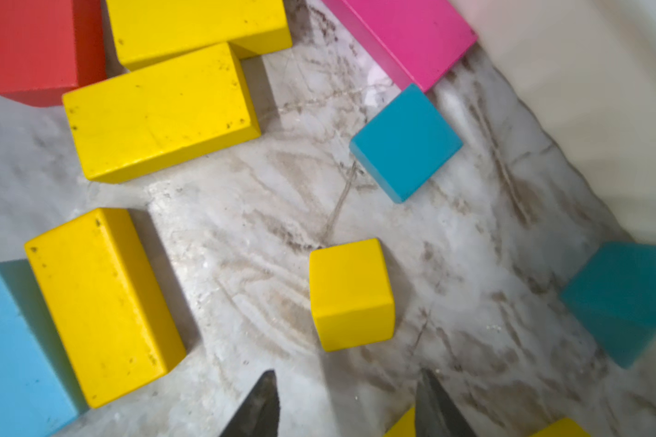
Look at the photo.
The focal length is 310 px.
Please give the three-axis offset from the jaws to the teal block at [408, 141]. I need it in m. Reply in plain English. Shift 0.020 metres right, 0.059 metres up and 0.047 metres forward.
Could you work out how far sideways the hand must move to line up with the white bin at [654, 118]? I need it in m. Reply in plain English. Probably 0.076 metres right.
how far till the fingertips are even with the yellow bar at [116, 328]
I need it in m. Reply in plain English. 0.015 metres.
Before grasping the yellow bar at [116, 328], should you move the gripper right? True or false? false
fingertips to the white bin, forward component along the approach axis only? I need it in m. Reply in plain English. About 0.016 metres along the axis.
